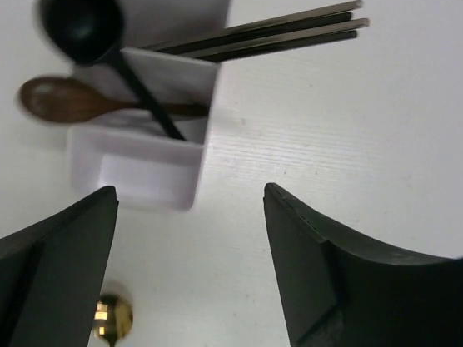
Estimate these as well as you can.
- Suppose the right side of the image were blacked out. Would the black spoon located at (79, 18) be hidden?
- no
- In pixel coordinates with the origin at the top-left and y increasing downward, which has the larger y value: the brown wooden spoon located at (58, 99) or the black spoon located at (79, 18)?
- the brown wooden spoon
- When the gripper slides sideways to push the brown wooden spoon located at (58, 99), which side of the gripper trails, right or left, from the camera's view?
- right
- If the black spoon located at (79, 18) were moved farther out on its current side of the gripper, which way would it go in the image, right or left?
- left
